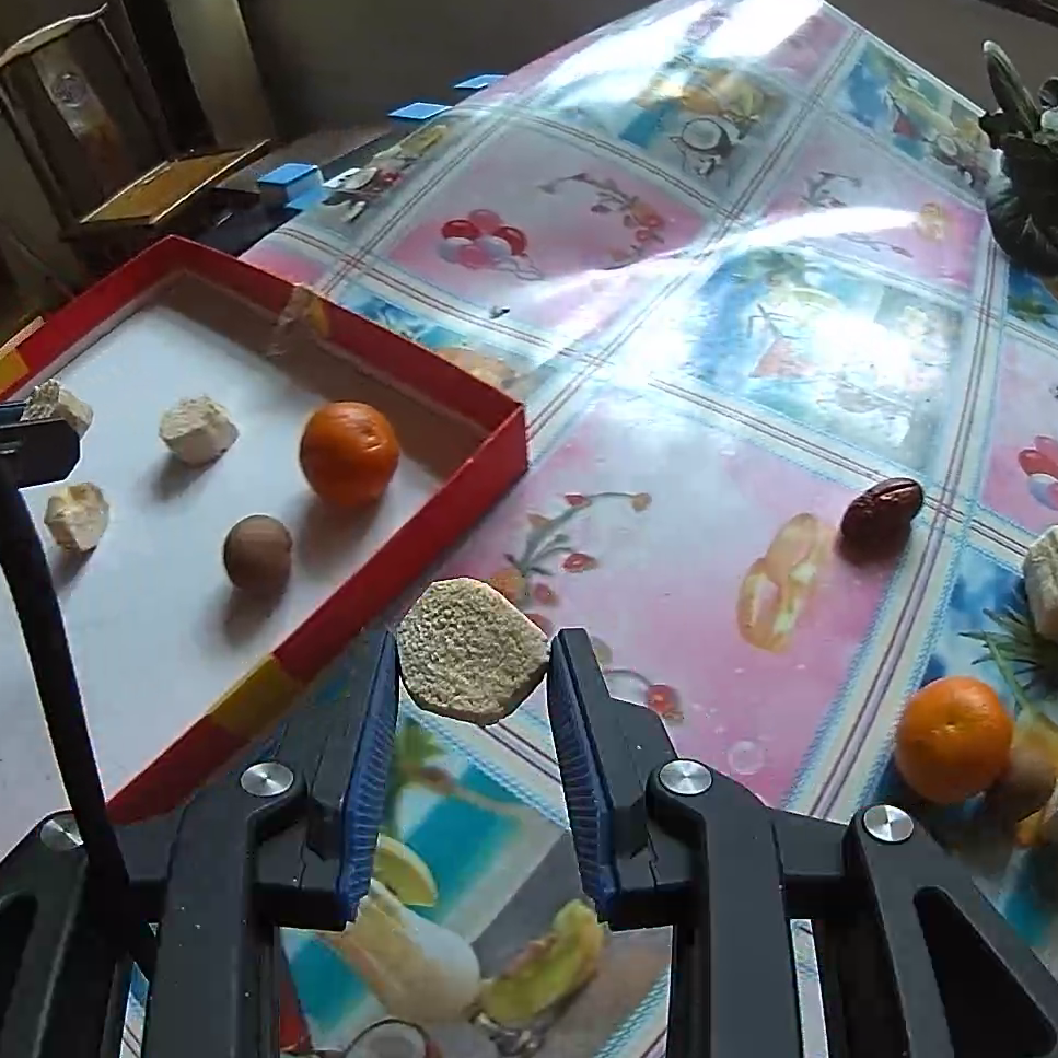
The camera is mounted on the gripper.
If this image were rotated 180 degrees, on which side of the pale cut chunk at pixel [469, 653] would the orange at pixel [956, 733] be, left or right?
left
Numbering the items starting from the image's right edge, which gets number 1, the pale cut chunk at pixel [469, 653] or the orange at pixel [956, 733]?
the orange
